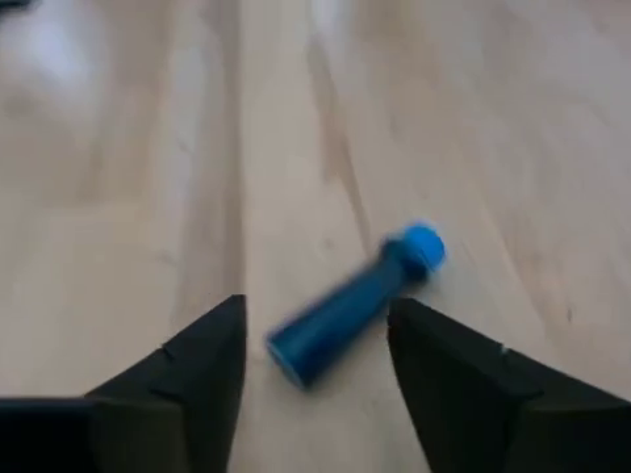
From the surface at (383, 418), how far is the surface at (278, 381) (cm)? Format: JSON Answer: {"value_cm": 3.4}
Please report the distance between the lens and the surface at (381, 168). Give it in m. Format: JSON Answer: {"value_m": 0.193}
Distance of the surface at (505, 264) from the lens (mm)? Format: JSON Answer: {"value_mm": 159}
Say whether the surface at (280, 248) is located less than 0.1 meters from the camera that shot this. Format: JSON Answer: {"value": false}
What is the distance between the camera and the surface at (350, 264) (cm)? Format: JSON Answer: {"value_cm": 16.3}
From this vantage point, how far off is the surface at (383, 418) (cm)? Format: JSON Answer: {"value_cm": 12.9}
